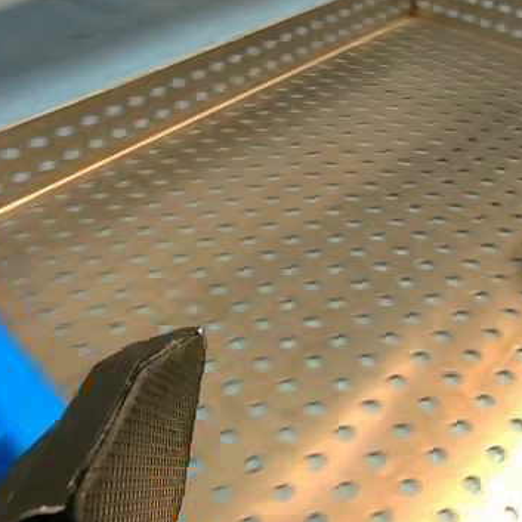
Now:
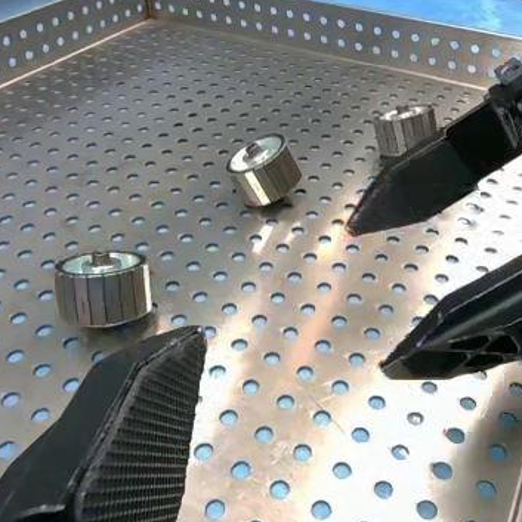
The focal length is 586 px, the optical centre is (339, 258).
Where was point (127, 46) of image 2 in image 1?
[389, 48]
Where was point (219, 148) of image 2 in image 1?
[505, 187]
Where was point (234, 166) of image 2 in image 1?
out of view
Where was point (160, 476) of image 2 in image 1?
on the gripper
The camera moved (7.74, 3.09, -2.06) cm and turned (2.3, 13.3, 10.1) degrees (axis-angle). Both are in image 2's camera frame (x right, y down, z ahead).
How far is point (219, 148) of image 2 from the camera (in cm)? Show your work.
In image 1: (505, 187)
Lens distortion: small
With the camera's turn undone = (505, 187) rotated by (-2.3, -13.3, -10.1) degrees = (353, 198)
Disparity in x = 353 − 219 = 134 px
Pixels from centre = 353 − 339 = 14 px
Depth = (focal length × move right − pixels from centre × move ahead) / disparity = (586 × 7.74 − 14 × (-2.06)) / 134 = (4535.64 − (-28.84)) / 134 = 4564.48 / 134 = 34.1 cm
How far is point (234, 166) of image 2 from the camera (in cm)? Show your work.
In image 1: out of view, so can't triangulate
Depth ≈ 29.2 cm
